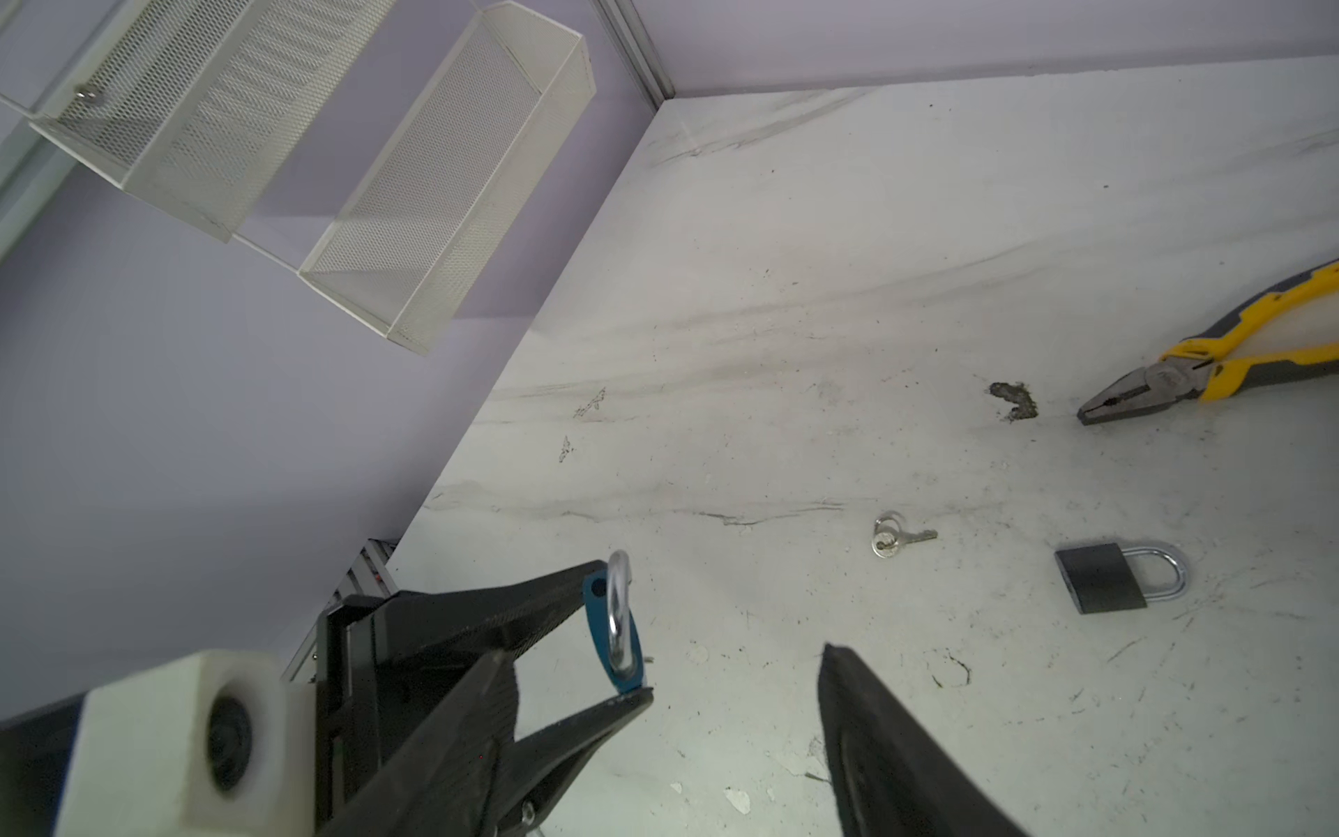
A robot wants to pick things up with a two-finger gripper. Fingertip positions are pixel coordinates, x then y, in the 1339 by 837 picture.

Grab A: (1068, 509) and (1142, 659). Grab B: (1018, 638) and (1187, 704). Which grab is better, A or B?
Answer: A

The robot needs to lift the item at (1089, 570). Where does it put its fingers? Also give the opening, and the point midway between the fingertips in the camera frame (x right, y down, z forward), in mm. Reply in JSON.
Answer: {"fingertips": [[1095, 525], [1149, 631]], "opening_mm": 53, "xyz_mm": [252, 88, 257]}

